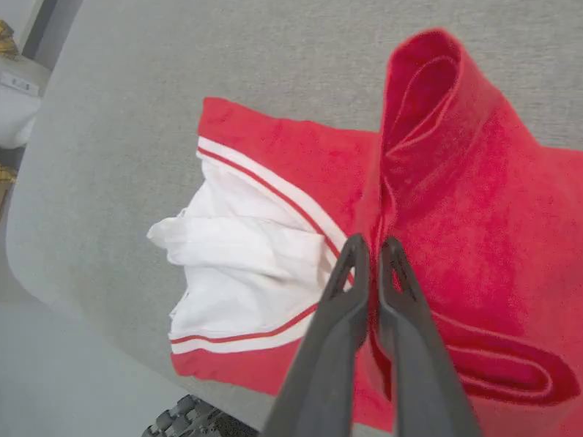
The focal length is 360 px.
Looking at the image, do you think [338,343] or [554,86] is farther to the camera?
[554,86]

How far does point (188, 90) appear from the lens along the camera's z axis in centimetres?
34.5

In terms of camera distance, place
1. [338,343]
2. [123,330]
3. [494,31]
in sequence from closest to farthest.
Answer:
[338,343], [494,31], [123,330]

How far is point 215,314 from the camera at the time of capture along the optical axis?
26.9cm

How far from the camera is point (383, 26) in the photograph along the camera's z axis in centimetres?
23.3

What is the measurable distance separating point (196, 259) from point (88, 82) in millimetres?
346

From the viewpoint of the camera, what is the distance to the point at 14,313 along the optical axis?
1.520 meters

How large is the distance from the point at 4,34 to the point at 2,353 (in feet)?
3.802

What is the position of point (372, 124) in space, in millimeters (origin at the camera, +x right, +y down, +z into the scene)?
(51, -59, 223)

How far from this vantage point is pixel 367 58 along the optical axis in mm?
235

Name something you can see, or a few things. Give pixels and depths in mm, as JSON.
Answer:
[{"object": "garment", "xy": [550, 242], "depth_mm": 131}]

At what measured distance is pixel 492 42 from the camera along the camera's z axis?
187 mm

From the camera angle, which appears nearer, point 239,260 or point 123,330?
point 239,260

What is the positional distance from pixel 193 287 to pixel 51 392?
133.3cm

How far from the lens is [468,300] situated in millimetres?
132

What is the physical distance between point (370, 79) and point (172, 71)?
21.8 centimetres

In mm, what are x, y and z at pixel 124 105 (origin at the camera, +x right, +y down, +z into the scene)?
(-169, -117, 407)

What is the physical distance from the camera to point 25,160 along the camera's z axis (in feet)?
1.859
